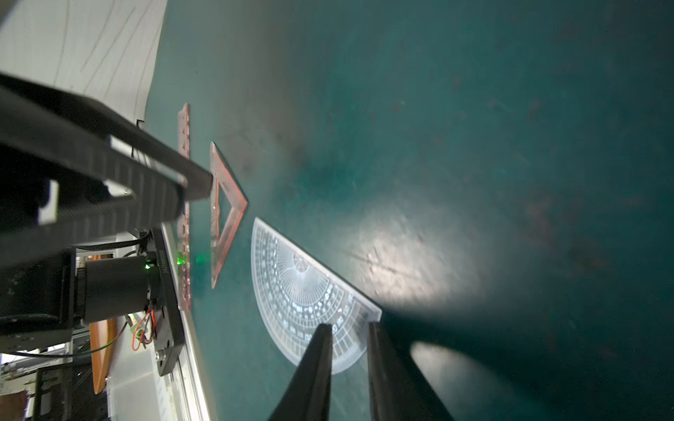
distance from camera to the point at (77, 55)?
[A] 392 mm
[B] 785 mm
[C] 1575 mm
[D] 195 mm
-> A
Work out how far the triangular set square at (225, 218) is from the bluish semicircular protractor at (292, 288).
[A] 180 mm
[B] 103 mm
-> B
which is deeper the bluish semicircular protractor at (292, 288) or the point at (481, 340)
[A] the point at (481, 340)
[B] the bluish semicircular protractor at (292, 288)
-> B
